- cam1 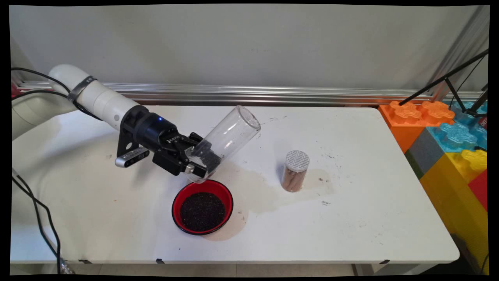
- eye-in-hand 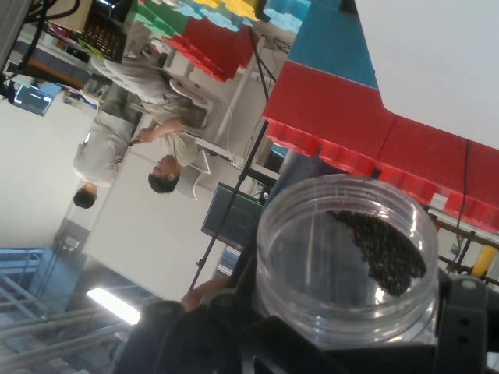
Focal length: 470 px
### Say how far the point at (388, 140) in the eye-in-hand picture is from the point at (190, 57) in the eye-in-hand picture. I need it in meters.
1.51 m

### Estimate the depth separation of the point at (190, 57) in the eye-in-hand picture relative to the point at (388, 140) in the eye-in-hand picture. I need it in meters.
1.28 m

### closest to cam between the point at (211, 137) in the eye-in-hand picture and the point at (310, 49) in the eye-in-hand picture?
the point at (310, 49) in the eye-in-hand picture

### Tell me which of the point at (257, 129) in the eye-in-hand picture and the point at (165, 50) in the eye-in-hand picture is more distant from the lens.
the point at (165, 50) in the eye-in-hand picture

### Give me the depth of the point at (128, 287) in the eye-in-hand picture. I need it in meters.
5.31 m

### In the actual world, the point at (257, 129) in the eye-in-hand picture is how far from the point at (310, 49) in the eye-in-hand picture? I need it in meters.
1.73 m

